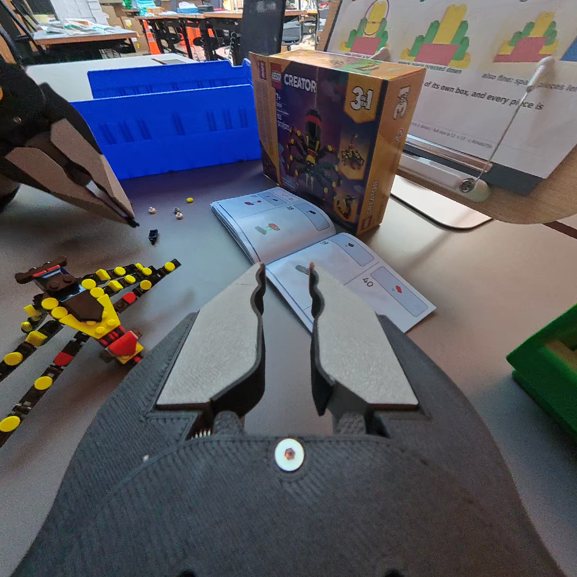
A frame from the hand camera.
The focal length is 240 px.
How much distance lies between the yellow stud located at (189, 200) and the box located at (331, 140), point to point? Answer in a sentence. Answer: The distance of the yellow stud located at (189, 200) from the box located at (331, 140) is about 20.2 centimeters.
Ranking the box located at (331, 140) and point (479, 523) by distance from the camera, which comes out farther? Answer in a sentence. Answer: In terms of distance to the camera, between the box located at (331, 140) and point (479, 523) the larger belongs to the box located at (331, 140).
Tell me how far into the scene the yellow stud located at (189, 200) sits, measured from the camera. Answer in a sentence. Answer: The yellow stud located at (189, 200) sits 33.2 centimeters from the camera.
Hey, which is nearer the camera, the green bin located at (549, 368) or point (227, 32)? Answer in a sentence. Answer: From the camera's viewpoint, the closer of the green bin located at (549, 368) and point (227, 32) is the green bin located at (549, 368).
